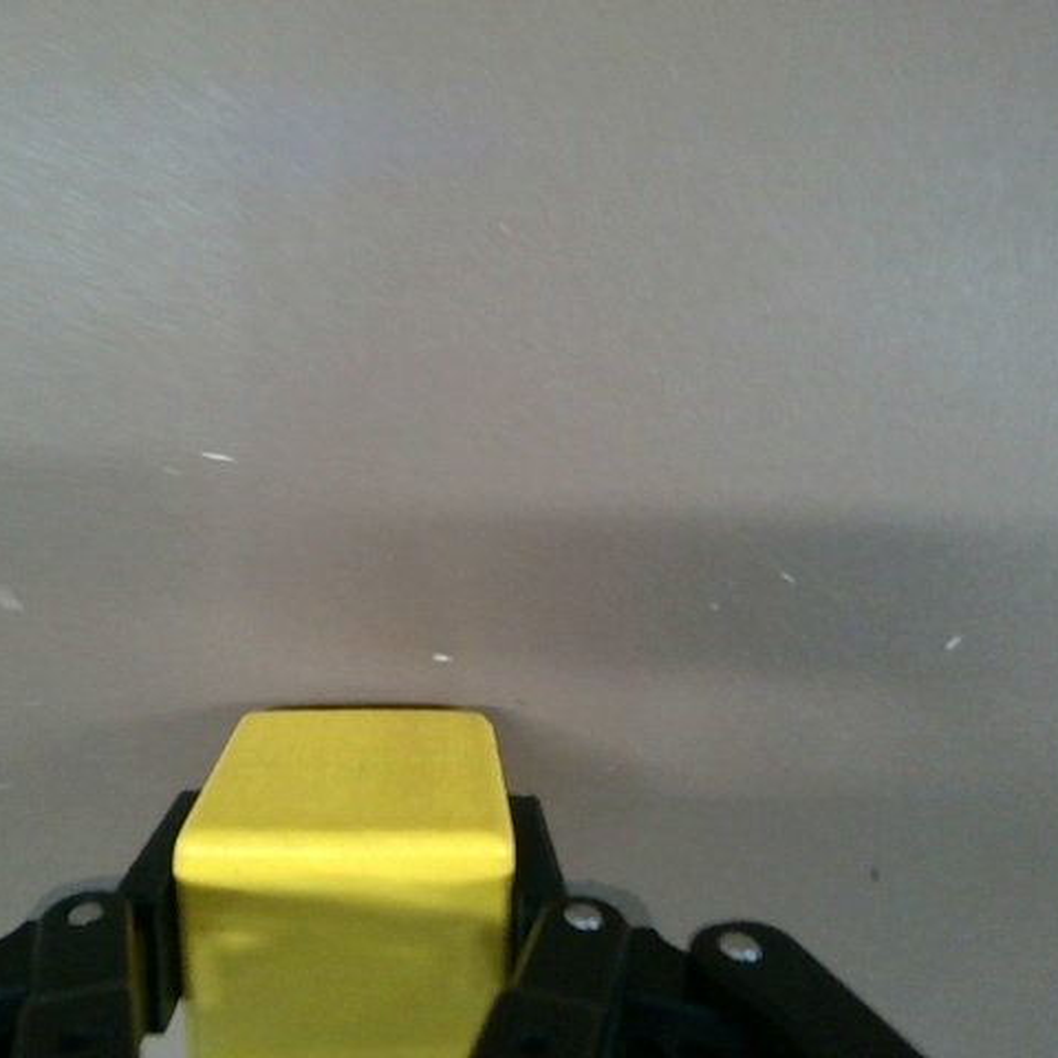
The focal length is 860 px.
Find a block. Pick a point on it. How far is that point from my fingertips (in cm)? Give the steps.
Where the fingertips would meet: pixel (363, 843), depth: about 16.4 cm
Block: pixel (349, 851), depth: about 12.4 cm
Forward = object depth - fingertip depth = 12.4 - 16.4 = -4.0 cm
Right of the fingertips: about 0.0 cm
Down from the fingertips: about -1.3 cm
Distance = sqrt(forward^2 + right^2 + down^2) = sqrt((-4.0)^2 + 0.0^2 + (-1.3)^2) = 4.2 cm
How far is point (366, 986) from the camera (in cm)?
12.6
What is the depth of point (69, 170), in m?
0.160
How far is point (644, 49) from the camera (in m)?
0.152
